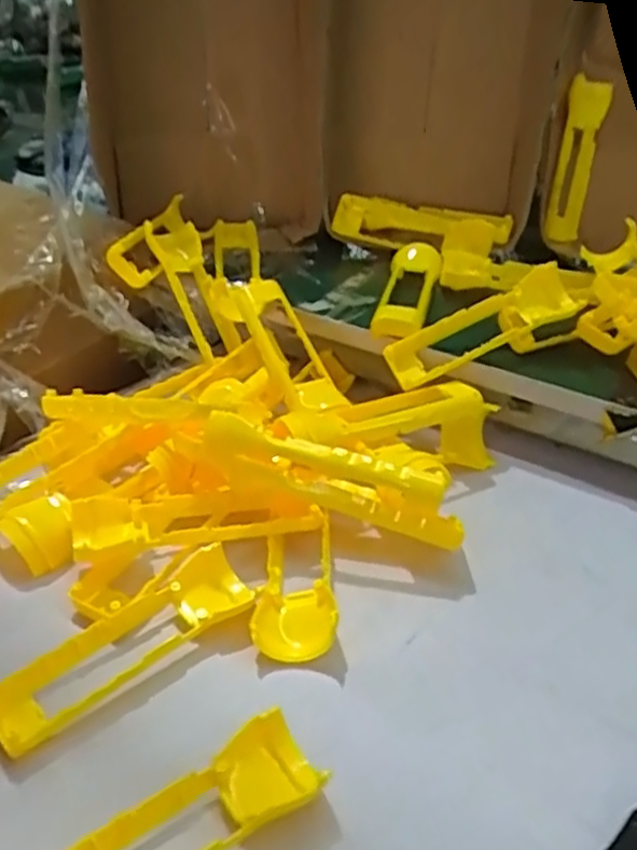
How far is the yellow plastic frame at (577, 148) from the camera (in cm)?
77.9
